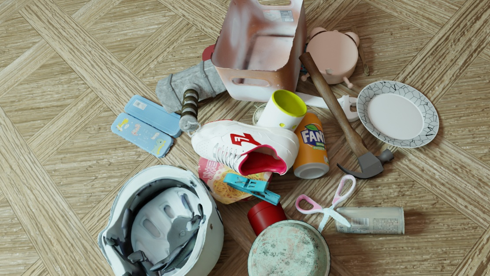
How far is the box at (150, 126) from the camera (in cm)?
108.9
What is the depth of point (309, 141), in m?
0.877
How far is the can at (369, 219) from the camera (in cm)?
81.5
